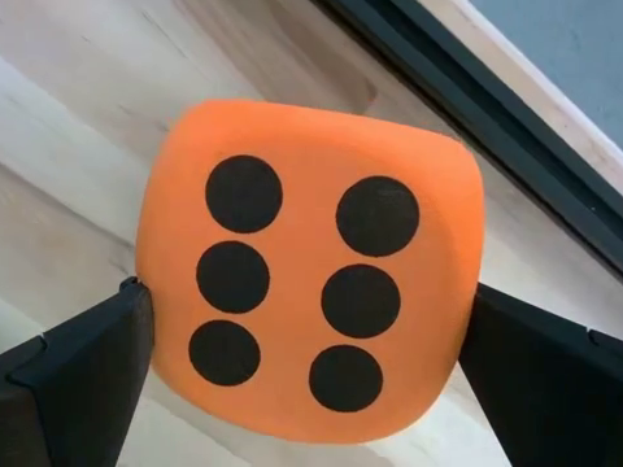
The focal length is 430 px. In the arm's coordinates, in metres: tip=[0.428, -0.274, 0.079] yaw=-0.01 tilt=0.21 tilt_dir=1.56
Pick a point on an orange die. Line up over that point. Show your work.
Orange die: pixel (313, 226)
Where the gripper would land: (310, 305)
Error right in the picture ≈ -0.001 m
Error up in the picture ≈ 0.022 m
Picture right, in the arm's axes = (cos(yaw), sin(yaw)) = (cos(-0.01), sin(-0.01)) = (1.000, -0.010)
Picture up, in the arm's axes = (-sin(yaw), cos(yaw)) = (0.010, 1.000)
Move = error right × picture right + error up × picture up = -0.001 × (1.000, -0.010) + 0.022 × (0.010, 1.000) = (-0.001, 0.022) m
Goal = tip + move = (0.428, -0.274) + (-0.001, 0.022) = (0.427, -0.252) m
Length of the move = √((-0.001)² + 0.022²) = 0.022 m
Lined up before moving (within 0.02 m)? 0.022 ≥ 0.02, so no
